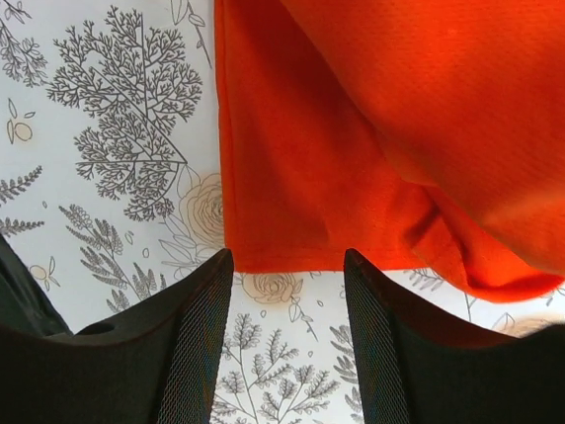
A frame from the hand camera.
The spot at pixel (80, 93) appears at a camera distance of 6.0 in.
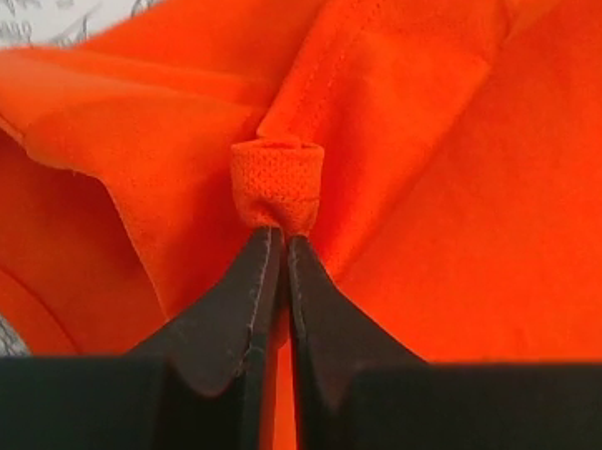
The spot at pixel (481, 319) appears at a camera distance of 10.7 in.
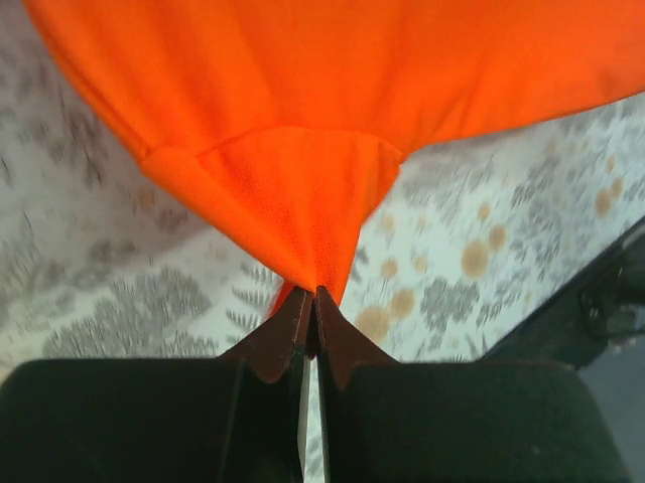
The spot at pixel (462, 147) appears at a camera distance of 15.9 in.
